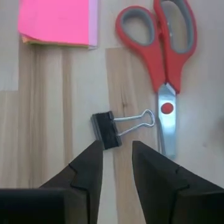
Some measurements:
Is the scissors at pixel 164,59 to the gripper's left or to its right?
right
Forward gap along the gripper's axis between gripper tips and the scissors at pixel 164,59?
10.6 centimeters
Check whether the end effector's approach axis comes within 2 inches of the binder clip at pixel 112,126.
yes
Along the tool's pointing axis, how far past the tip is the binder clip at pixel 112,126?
7.0 centimeters
